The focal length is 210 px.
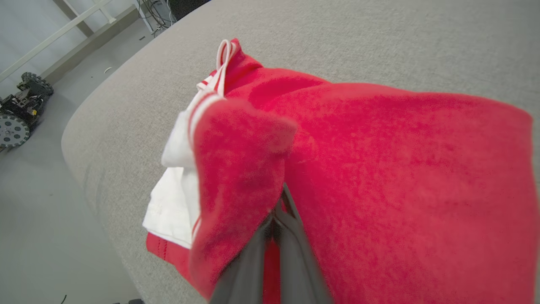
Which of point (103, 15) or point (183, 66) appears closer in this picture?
point (183, 66)

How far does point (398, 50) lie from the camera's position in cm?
16.4

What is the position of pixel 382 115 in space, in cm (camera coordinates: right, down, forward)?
(7.0, -3.3, 12.8)

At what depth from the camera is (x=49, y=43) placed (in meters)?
1.49

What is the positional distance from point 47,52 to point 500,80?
8.136 ft

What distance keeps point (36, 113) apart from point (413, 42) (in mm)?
2138

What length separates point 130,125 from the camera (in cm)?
25.9

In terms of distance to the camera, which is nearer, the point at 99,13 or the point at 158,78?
the point at 158,78

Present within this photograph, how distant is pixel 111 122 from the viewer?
282 millimetres

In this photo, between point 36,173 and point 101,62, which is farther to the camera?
point 101,62

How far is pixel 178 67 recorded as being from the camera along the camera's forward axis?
292 mm

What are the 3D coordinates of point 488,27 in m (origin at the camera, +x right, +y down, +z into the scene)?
(0.170, -0.111, 0.150)

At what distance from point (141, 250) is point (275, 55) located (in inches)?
8.79

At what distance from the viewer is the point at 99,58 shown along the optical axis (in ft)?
5.11

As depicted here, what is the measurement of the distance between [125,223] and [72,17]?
2290mm

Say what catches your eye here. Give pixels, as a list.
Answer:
- garment (379, 168)

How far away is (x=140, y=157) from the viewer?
216 mm

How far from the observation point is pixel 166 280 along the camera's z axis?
5.56 inches
